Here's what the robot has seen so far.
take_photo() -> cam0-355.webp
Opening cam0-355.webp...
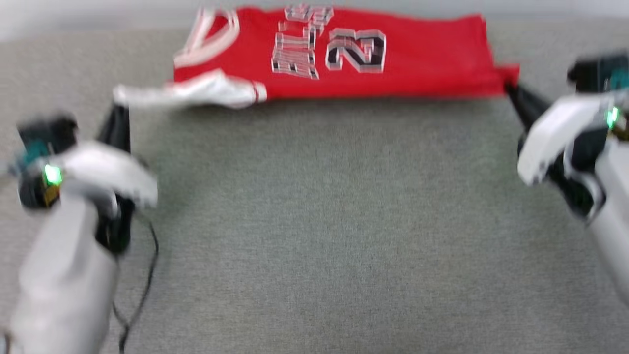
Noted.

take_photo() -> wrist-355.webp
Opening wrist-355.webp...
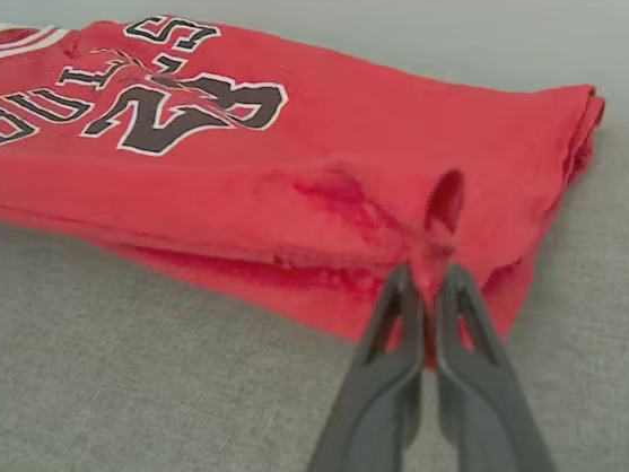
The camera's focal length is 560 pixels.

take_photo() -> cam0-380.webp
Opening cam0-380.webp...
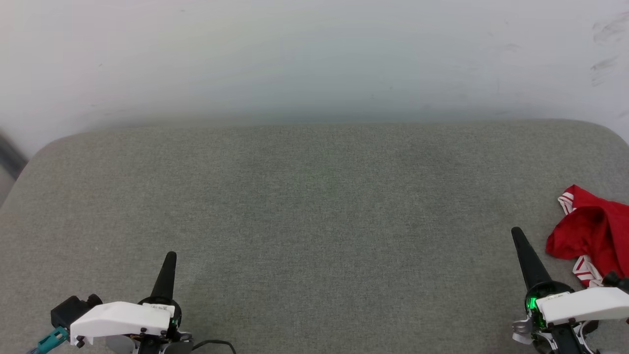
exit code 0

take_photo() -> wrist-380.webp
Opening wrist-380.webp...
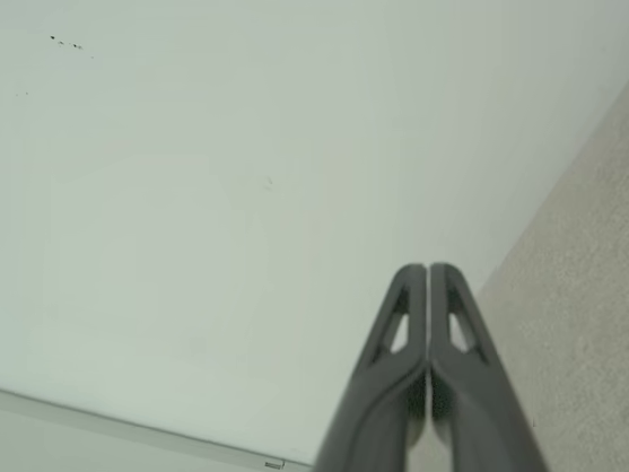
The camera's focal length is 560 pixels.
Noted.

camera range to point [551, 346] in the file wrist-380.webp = 12.9 in
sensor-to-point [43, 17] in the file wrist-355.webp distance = 22.8 in
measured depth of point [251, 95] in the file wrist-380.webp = 26.0 in
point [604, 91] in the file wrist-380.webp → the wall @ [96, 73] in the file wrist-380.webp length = 22.7 in
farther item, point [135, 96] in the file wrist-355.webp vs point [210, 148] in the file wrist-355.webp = point [135, 96] in the file wrist-355.webp
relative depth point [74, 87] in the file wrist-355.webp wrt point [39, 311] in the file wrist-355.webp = 3.5 in
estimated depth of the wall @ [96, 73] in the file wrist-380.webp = 27.7 in
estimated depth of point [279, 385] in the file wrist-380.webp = 38.5 in
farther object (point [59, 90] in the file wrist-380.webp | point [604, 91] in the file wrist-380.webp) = point [59, 90] in the file wrist-380.webp
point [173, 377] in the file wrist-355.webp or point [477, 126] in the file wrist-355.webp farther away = point [477, 126] in the file wrist-355.webp
